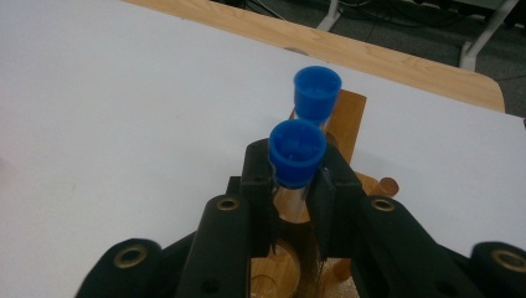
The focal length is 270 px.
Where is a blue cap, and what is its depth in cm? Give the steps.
Position in the image: (297, 139)
Edge pixels: (297, 119), (297, 186)
Apparent size = 186 − 119 = 67 px
Actual size ≈ 2.1 cm
Depth = focal length × actual size ÷ apparent size = 270 × 2.1 ÷ 67 = 8.5 cm
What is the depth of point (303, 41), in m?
0.369
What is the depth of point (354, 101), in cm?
14.8
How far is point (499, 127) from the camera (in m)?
0.257
